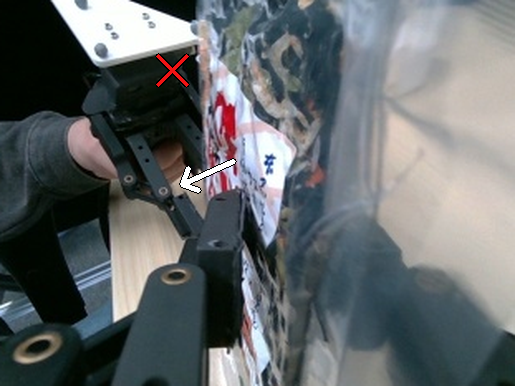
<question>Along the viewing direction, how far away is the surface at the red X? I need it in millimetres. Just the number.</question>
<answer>230</answer>
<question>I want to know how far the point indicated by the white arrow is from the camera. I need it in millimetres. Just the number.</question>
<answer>382</answer>
